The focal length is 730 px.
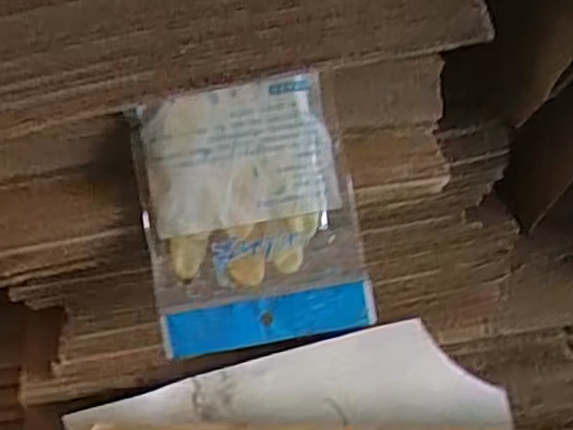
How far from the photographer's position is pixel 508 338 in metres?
0.57

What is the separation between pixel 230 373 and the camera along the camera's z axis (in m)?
0.53

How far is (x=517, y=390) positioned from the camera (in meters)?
0.58

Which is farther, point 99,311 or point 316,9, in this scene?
point 99,311

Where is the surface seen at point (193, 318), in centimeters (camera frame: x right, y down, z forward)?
(-6.2, 6.8, 48.3)

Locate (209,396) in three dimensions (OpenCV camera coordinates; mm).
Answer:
(-56, 132, 530)

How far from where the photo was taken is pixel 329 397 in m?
0.54

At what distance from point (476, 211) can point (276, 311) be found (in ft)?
0.59

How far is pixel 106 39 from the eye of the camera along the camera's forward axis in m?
0.43

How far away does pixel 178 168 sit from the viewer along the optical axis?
47.1 cm

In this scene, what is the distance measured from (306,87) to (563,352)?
0.980ft

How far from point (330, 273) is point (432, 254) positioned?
0.354ft

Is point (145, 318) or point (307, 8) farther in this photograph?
point (145, 318)

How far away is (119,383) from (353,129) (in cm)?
25.0

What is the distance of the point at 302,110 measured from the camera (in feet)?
1.56

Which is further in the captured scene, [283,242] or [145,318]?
[145,318]

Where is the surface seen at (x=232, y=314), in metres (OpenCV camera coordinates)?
(-0.036, 0.066, 0.484)

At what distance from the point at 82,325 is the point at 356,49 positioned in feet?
0.90

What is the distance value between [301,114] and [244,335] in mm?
151

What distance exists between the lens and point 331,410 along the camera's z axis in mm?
545

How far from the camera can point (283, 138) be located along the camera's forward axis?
1.556ft
